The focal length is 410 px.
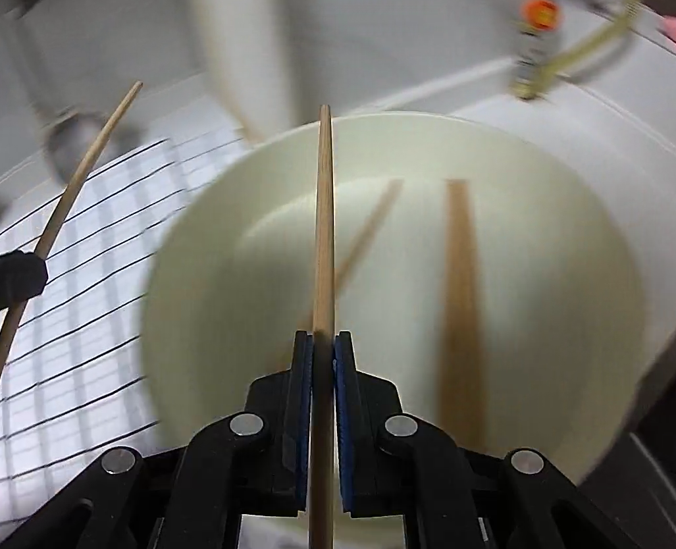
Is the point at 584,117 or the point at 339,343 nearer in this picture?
the point at 339,343

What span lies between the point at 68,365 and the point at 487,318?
0.330 metres

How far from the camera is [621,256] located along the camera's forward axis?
0.648 ft

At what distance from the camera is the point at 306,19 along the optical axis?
0.278m

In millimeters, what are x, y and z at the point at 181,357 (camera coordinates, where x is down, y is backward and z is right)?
(52, -234, -96)

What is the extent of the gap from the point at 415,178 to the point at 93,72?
17.38 inches

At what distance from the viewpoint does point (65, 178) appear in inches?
15.94

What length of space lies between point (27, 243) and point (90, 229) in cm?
9.7

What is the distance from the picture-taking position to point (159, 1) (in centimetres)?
39.6

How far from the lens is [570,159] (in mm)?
361

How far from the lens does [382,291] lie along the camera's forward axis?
267mm

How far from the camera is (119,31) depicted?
396mm

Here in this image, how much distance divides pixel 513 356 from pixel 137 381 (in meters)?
0.261

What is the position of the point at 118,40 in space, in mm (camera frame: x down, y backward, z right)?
(-303, -405, -285)

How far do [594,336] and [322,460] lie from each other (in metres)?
0.198

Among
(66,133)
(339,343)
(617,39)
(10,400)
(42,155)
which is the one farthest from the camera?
(42,155)

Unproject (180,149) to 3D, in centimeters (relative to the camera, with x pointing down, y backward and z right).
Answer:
(-13.8, -41.2, -17.6)

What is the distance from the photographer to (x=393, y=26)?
0.322 meters

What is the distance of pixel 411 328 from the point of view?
0.249 m

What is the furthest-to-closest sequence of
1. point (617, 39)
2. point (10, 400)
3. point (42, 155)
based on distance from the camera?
point (42, 155), point (617, 39), point (10, 400)

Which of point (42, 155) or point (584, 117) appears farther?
point (42, 155)

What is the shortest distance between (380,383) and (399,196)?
0.234 meters
